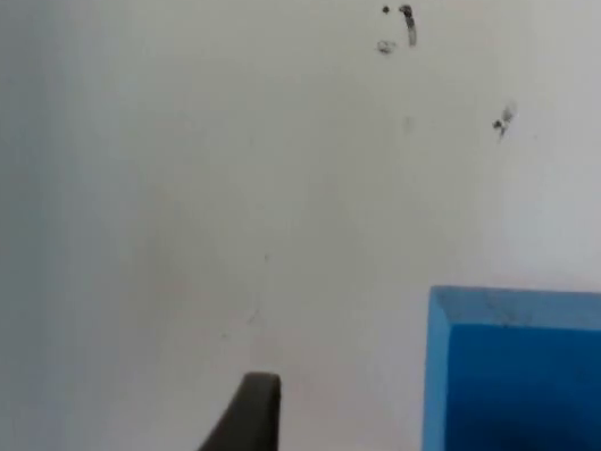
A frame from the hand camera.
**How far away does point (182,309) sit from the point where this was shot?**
~19.5 cm

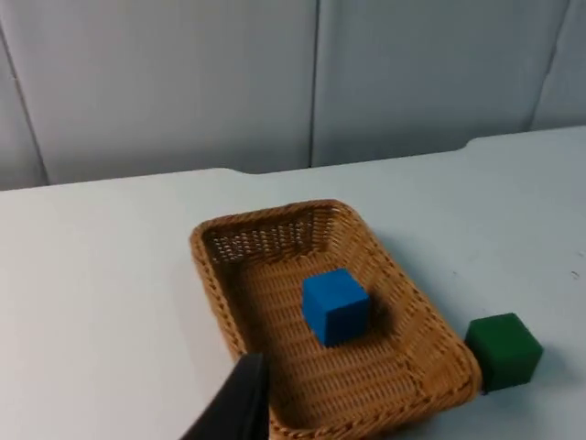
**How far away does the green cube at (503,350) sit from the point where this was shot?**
~52.2 cm

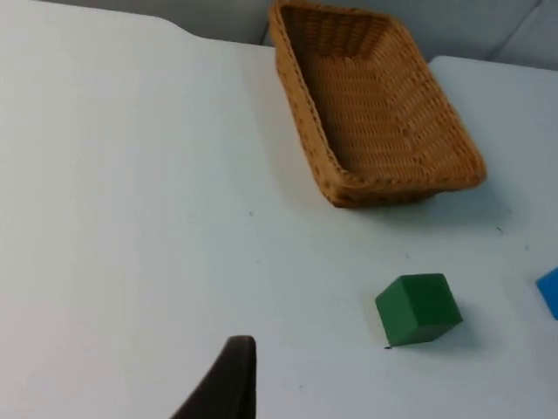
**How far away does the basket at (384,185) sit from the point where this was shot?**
~52.6 cm

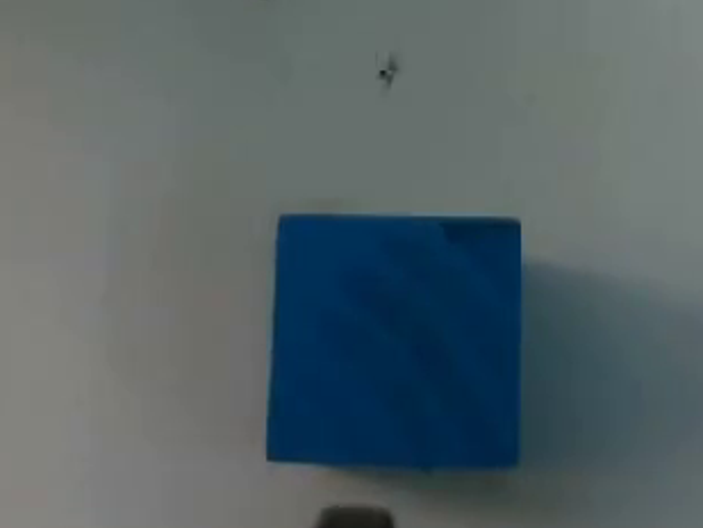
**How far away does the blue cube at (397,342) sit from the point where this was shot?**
~27.1 cm

